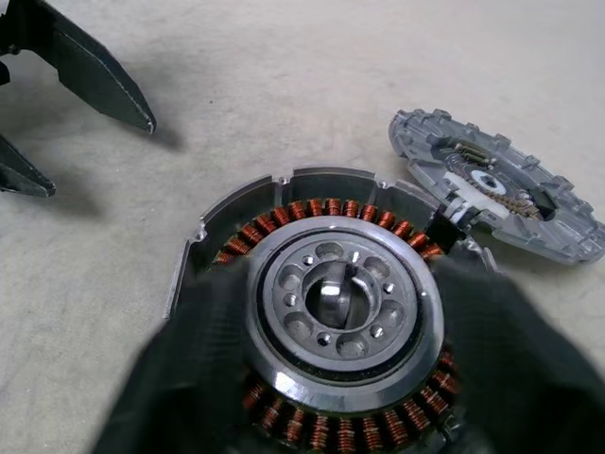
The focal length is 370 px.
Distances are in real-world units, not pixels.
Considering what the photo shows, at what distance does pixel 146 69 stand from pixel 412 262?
19.3 cm

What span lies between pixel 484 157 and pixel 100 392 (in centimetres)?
17.4

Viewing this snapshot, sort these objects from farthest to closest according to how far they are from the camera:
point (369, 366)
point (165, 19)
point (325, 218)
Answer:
point (165, 19) → point (325, 218) → point (369, 366)

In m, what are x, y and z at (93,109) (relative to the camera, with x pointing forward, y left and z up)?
(0.192, 0.106, 0.062)

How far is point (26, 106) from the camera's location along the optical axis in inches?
7.46

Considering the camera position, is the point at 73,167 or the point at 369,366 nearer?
the point at 369,366

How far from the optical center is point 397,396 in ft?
0.303

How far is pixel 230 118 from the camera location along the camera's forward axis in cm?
19.4

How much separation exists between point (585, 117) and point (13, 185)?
0.929 feet

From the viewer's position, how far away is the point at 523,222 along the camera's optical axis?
0.126 metres

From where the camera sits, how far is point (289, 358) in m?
0.097

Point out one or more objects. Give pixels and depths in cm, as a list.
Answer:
- spoked rotor (342,296): 11.2 cm

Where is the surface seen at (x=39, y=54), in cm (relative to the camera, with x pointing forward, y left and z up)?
(17.2, 12.1, 8.1)

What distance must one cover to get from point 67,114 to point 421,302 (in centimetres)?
18.9

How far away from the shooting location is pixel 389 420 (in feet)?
0.298

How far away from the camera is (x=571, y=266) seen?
14.9cm

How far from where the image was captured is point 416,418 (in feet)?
0.297

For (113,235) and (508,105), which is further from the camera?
(508,105)
